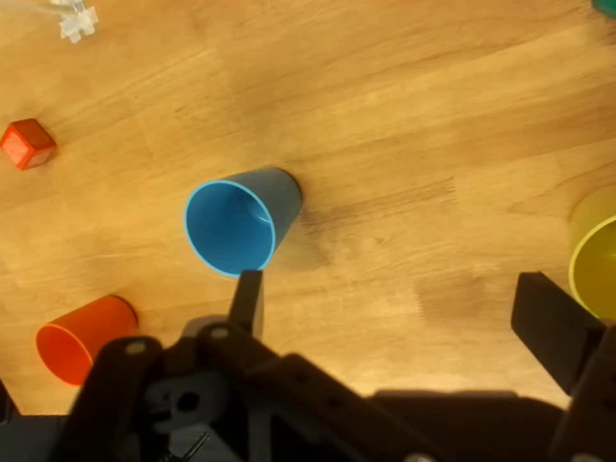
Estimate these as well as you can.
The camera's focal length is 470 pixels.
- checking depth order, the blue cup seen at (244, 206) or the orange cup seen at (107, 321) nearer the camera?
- The blue cup.
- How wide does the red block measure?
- 44 mm.
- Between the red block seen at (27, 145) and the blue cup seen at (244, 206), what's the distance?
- 234 mm.
